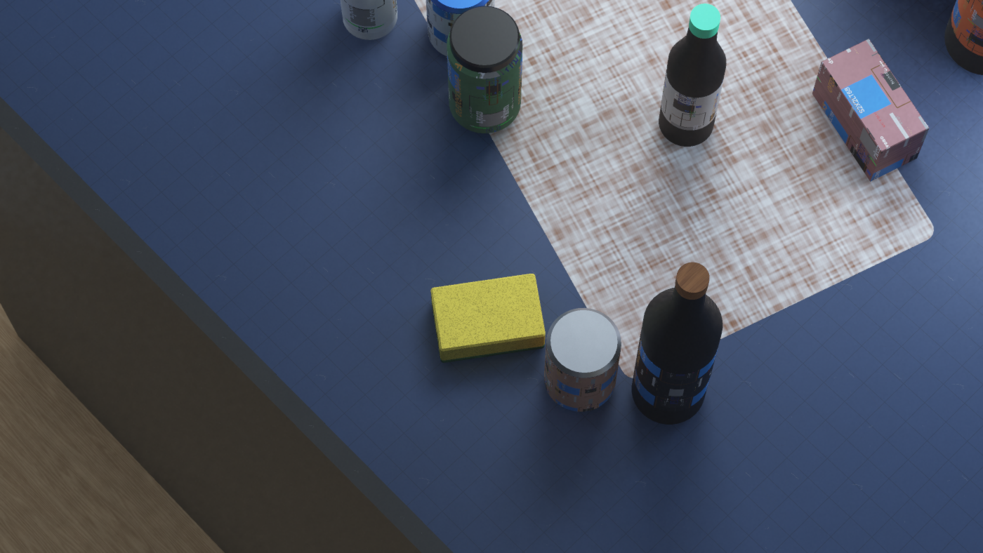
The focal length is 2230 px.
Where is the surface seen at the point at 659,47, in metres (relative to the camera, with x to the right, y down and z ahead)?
(0.185, -0.252, 2.446)

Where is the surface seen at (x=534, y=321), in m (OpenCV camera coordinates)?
(0.044, 0.046, 2.282)

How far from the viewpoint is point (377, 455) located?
226.6 centimetres

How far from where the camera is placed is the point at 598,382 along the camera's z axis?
220.6 centimetres

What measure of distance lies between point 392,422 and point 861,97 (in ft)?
1.96

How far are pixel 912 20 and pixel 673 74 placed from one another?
34.2cm

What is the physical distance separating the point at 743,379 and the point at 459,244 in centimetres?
33.1

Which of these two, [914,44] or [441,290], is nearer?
[441,290]

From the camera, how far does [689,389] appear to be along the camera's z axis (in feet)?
7.17

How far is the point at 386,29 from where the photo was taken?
96.12 inches

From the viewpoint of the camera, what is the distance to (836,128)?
2.40 metres

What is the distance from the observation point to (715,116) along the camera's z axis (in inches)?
93.71

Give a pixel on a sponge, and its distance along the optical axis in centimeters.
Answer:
(488,318), 228.4 centimeters

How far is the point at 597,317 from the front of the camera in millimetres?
2206

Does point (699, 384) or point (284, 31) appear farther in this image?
point (284, 31)

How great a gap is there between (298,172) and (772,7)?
0.56m

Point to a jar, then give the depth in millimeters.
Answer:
(484, 69), 2271 millimeters

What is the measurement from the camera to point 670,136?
2392 millimetres
